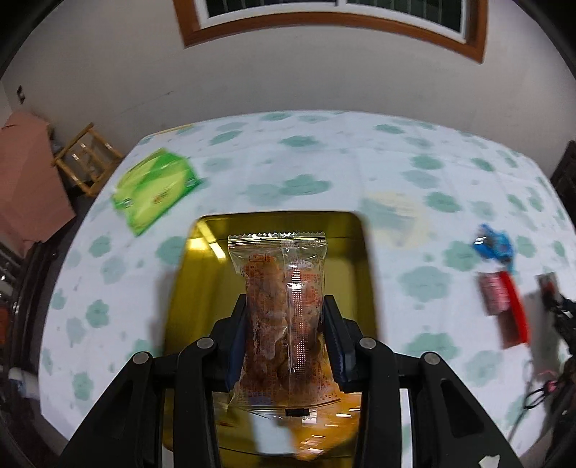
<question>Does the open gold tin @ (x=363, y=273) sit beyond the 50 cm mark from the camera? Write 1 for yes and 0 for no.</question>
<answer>0</answer>
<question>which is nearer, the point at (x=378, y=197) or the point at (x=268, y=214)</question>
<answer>The point at (x=268, y=214), I think.</answer>
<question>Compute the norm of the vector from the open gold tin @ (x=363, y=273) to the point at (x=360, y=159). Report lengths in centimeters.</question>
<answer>About 21.3 cm, straight-line.</answer>
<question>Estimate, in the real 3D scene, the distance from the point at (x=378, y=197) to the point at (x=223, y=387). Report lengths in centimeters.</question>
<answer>I get 28.4 cm.</answer>
